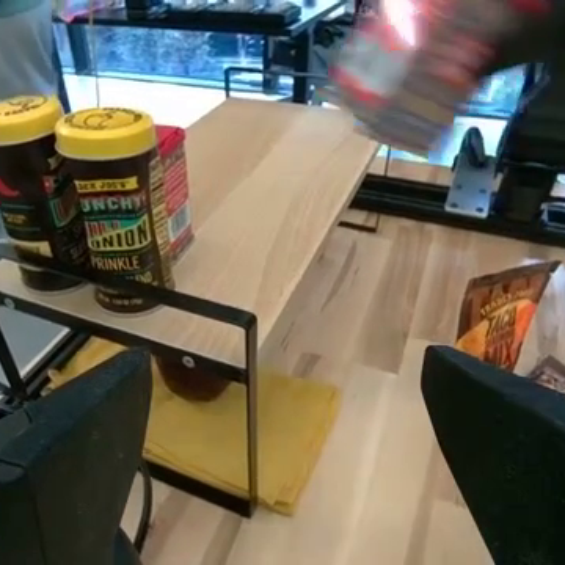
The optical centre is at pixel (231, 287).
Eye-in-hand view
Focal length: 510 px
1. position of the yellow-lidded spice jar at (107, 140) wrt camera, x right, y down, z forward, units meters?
(-0.058, -0.069, 0.237)
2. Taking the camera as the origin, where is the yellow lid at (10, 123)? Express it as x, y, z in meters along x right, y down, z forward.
(-0.111, -0.083, 0.253)
